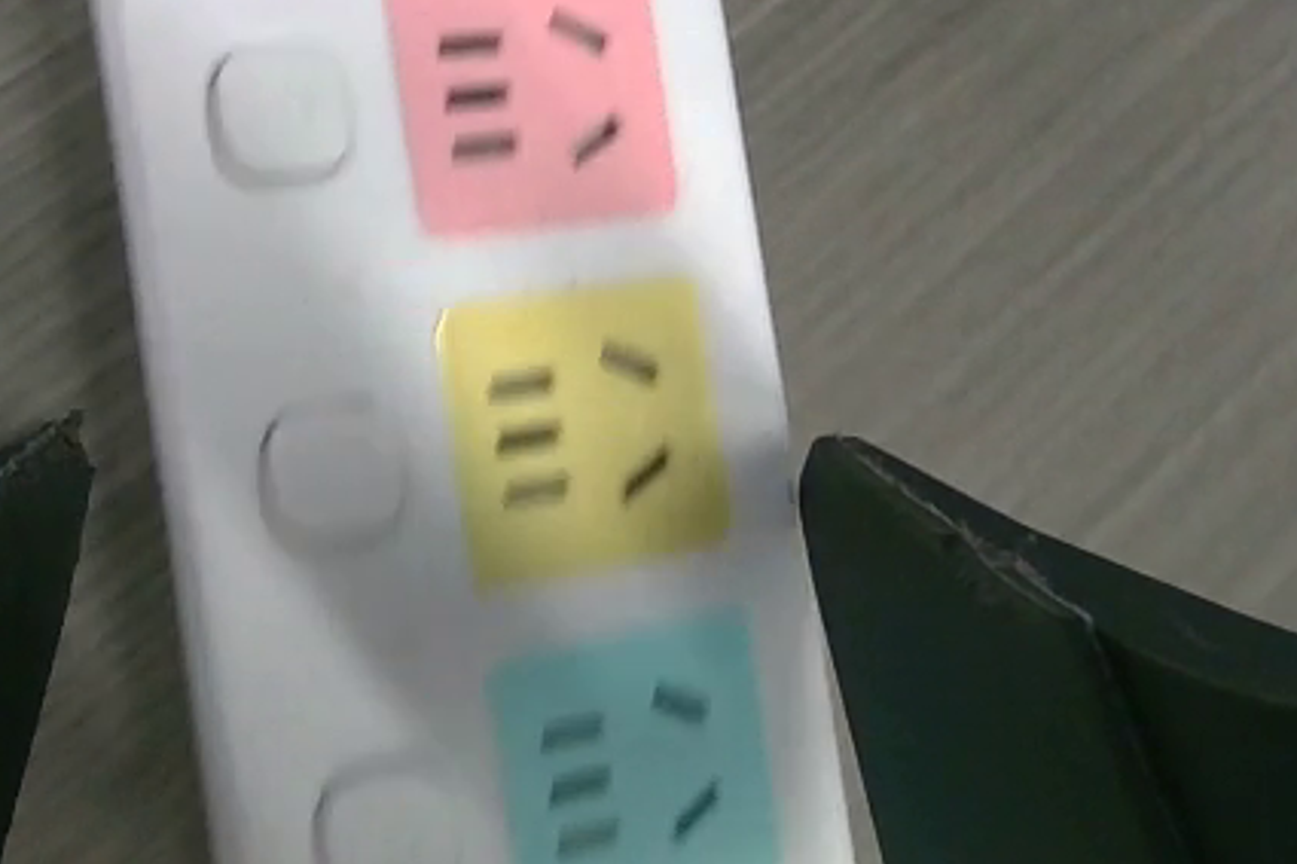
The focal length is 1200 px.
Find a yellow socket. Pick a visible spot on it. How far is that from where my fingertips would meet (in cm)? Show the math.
Where the fingertips would meet: pixel (455, 462), depth ≈ 14.9 cm
Yellow socket: pixel (578, 435), depth ≈ 14.2 cm
Ahead = object depth - fingertip depth = 14.2 - 14.9 = -0.7 cm
Right of the fingertips ≈ 1.5 cm
Down from the fingertips ≈ -0.4 cm
Total distance = √(ahead² + right² + down²) = √((-0.7)² + 1.5² + (-0.4)²) = 1.7 cm
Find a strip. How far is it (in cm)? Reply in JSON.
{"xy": [160, 35], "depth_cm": 13.1}
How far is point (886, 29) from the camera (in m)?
0.20
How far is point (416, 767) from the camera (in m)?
0.13
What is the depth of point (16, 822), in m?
0.15
